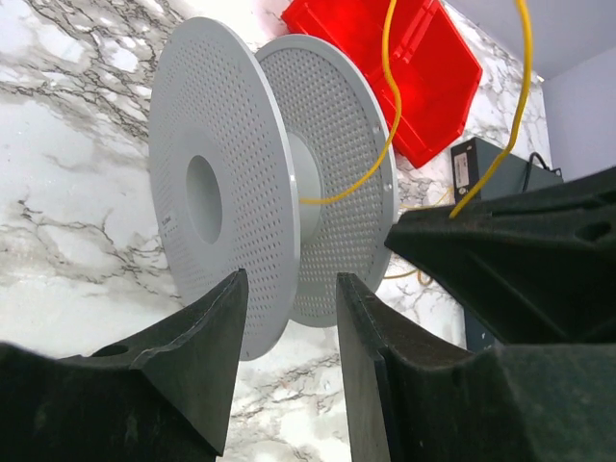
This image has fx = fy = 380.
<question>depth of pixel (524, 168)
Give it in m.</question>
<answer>Pixel (524, 168) sits about 0.614 metres away.</answer>
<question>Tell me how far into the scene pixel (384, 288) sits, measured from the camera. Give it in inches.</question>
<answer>17.6 inches from the camera.</answer>
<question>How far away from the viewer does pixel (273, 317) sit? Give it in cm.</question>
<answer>I'd say 17.8 centimetres.</answer>
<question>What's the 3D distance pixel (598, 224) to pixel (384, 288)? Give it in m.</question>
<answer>It comes to 0.339 metres.</answer>
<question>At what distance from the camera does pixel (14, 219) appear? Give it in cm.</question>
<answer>Estimated at 25.8 centimetres.</answer>
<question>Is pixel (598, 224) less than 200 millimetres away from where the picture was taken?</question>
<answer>Yep</answer>
